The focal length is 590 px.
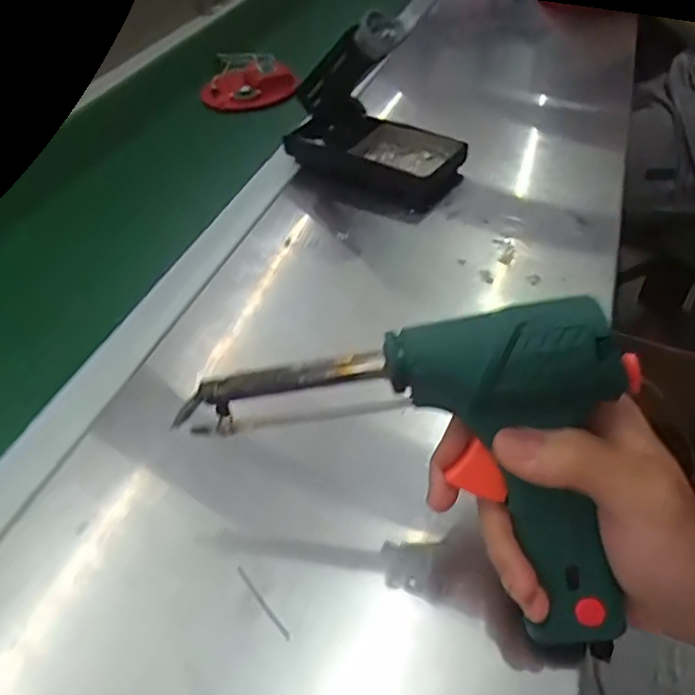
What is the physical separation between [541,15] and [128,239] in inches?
34.77

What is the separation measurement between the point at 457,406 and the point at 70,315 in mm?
1185

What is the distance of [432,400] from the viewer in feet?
0.788

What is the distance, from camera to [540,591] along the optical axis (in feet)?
0.785

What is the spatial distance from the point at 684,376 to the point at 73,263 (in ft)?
3.751

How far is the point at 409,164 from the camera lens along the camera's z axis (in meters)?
0.560

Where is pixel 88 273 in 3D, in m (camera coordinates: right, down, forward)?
(-0.534, -0.152, 1.207)

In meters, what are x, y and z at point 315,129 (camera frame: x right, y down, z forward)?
(-0.032, -0.221, 0.596)

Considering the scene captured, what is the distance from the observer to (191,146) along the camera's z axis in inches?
41.84

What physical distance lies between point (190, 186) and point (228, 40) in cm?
30.1

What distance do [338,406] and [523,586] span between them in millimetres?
106

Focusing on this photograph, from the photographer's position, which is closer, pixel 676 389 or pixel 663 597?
pixel 663 597

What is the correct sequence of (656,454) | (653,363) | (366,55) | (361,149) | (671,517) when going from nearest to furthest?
(671,517) → (656,454) → (366,55) → (361,149) → (653,363)

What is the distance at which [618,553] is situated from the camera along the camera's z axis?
0.226 meters

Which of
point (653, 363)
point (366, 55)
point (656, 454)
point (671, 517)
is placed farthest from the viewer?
point (653, 363)

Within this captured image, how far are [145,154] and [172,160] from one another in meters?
0.049

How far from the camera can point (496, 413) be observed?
0.757 feet

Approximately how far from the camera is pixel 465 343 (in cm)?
22.9

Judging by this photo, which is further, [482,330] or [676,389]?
[676,389]

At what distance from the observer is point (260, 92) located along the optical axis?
0.751 m

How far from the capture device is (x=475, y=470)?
248 mm

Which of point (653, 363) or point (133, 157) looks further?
point (133, 157)

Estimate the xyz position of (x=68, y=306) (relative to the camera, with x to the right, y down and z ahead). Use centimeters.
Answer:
(-58.8, -8.7, 123.5)
